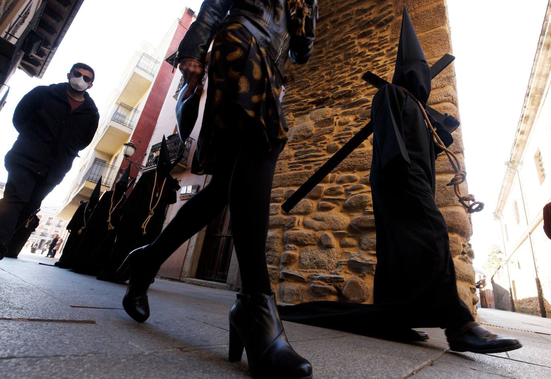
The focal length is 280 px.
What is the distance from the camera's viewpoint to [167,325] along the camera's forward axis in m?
0.98

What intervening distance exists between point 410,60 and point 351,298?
6.54 ft

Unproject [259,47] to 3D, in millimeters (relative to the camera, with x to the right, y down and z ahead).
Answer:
(-55, -485, 943)

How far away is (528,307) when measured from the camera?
14055mm

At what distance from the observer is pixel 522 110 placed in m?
13.1

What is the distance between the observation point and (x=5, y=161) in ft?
7.12

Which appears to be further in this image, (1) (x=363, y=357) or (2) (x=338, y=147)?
(2) (x=338, y=147)

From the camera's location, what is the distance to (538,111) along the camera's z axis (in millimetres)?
12383

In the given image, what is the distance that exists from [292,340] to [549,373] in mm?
946

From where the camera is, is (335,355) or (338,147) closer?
(335,355)

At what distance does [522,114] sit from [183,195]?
15881mm

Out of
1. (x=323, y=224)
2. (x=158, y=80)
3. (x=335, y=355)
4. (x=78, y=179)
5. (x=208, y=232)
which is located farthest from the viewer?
(x=78, y=179)

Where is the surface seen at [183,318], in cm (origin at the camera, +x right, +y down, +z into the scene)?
(-38, 54, 115)

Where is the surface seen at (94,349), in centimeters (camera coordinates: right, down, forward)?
(-37, 33, 57)

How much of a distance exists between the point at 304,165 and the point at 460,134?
5.51ft

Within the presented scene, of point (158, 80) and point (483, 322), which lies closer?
point (483, 322)

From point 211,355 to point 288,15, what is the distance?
120 centimetres

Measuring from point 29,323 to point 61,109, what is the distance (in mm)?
2621

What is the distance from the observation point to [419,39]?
3.32 m

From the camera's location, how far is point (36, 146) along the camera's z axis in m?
2.35

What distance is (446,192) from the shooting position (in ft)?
8.13

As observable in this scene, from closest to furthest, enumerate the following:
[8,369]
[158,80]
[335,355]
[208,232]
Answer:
[8,369], [335,355], [208,232], [158,80]

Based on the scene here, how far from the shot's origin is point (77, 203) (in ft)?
60.4
